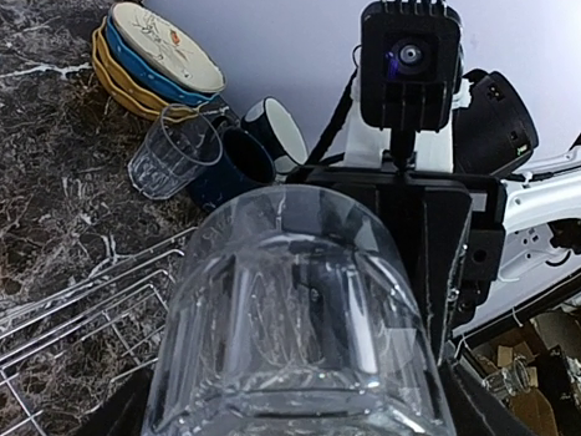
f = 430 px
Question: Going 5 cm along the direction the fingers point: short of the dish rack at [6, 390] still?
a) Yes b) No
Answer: a)

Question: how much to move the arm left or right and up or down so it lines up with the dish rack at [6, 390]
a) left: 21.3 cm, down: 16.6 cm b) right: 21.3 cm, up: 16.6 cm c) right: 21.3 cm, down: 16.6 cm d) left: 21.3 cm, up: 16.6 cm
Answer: a)

